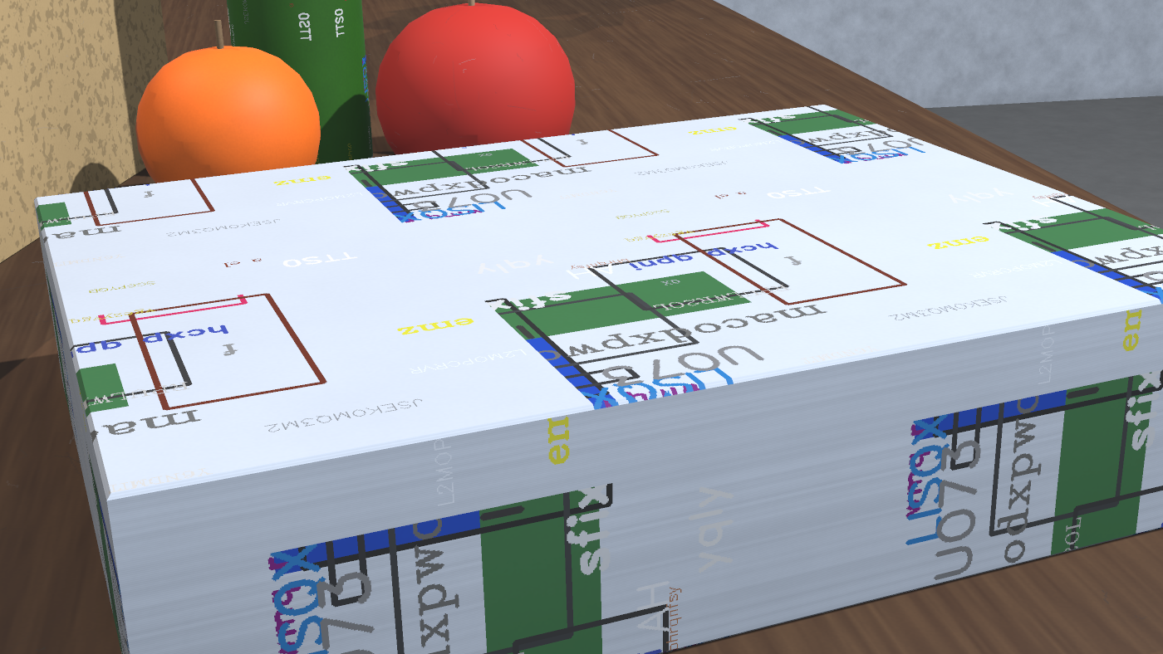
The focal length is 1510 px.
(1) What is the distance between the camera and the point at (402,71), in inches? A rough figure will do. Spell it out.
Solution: twenty-two inches
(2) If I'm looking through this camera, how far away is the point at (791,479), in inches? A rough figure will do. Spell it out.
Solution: eleven inches
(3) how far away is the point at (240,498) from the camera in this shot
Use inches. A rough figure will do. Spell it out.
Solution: nine inches
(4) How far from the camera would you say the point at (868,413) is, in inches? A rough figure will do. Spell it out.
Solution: eleven inches
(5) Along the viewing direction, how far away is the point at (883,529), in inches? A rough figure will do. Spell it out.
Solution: twelve inches
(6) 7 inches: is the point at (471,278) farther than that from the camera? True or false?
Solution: true
